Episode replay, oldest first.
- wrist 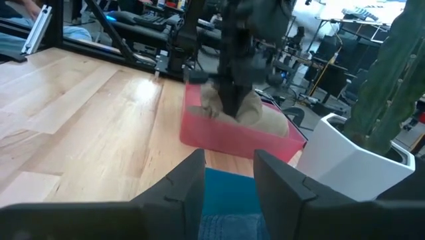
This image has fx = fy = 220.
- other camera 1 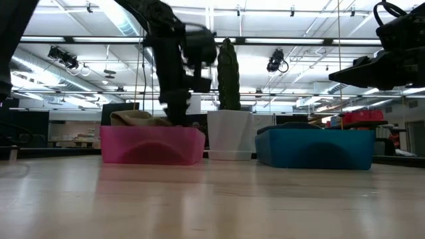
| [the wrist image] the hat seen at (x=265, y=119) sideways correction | right by 10.2 cm |
